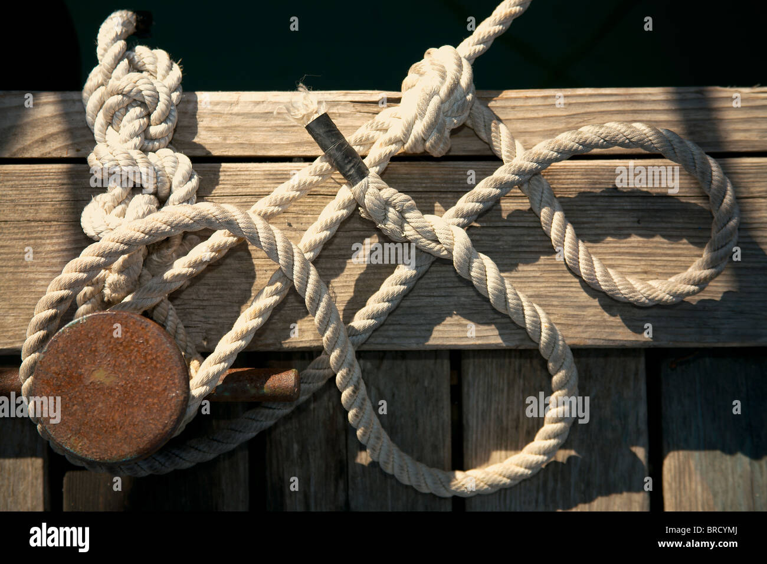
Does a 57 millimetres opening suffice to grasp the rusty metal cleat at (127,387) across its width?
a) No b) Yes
a
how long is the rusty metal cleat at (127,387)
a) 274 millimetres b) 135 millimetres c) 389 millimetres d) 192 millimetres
a
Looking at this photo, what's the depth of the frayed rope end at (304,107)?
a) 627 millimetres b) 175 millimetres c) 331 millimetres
a
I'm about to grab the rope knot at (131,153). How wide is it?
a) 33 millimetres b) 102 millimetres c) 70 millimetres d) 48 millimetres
b
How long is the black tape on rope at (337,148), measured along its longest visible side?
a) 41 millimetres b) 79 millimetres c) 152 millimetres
b
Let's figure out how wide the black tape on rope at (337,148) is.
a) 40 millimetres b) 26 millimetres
b
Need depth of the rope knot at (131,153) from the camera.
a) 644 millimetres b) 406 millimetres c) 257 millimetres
a
